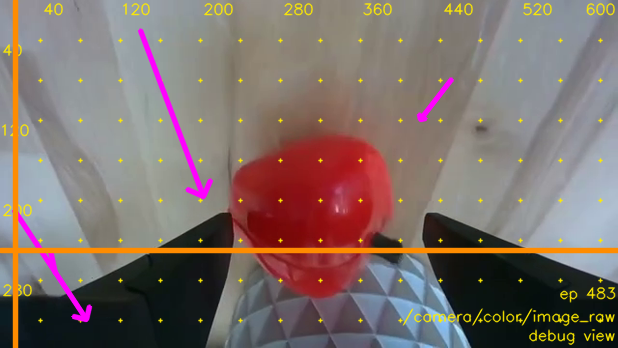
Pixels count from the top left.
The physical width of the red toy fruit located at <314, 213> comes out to 5.4 cm.
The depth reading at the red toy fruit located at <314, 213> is 9.5 cm.
